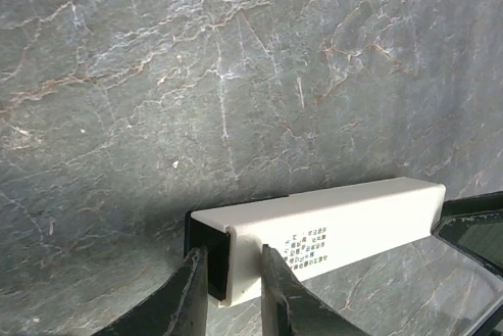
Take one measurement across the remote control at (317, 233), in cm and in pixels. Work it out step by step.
Actual span ≈ 3.3 cm
Edge pixels: (310, 192), (324, 272)
Apparent span = sqrt((324 - 310)^2 + (272 - 192)^2) = 81 px
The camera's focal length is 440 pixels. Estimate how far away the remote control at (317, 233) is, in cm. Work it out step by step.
Distance from the camera = focal length * actual span / apparent span = 440 * 3.3 / 81 = 17.9 cm
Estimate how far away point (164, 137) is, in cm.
14.2
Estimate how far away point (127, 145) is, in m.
0.13
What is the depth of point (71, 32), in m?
0.12
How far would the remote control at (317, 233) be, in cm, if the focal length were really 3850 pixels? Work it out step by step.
Distance from the camera = focal length * actual span / apparent span = 3850 * 3.3 / 81 = 156.9 cm
